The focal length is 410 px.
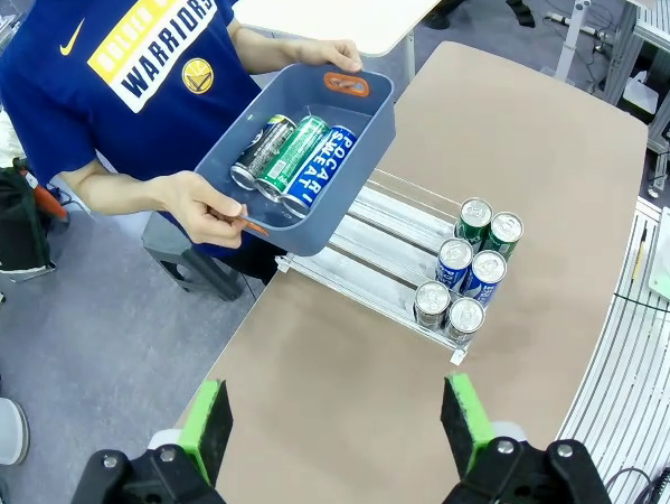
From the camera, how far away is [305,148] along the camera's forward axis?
561 mm

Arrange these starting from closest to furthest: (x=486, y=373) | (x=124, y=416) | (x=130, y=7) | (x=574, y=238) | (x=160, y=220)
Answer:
(x=130, y=7) < (x=486, y=373) < (x=574, y=238) < (x=160, y=220) < (x=124, y=416)

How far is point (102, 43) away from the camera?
46.5 cm

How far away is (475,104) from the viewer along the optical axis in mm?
854

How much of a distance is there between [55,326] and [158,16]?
1.96 meters

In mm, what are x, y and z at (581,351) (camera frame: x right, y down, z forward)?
(437, 174, 609)

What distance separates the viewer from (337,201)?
52.4 cm

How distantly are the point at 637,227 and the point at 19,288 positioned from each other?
2.96 meters

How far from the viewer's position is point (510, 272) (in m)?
0.69

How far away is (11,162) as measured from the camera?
1.42 m

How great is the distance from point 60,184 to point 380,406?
2.61m

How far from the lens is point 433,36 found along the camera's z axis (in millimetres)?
2248

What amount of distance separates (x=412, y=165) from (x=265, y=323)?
0.43 m

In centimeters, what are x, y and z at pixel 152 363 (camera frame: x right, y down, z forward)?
(-82.5, 50.0, 165.0)

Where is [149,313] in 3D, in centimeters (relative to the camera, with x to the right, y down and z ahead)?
(-88.0, 28.5, 176.0)

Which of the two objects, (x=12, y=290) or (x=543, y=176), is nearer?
(x=543, y=176)

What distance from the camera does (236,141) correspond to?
0.58 meters

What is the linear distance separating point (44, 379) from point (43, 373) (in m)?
0.03

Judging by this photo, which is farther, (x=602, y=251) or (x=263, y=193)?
(x=602, y=251)

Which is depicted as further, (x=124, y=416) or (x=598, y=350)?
(x=124, y=416)

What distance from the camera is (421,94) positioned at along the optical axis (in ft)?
2.92

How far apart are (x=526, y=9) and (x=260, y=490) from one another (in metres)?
2.90

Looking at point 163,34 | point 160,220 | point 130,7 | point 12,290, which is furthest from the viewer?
point 12,290
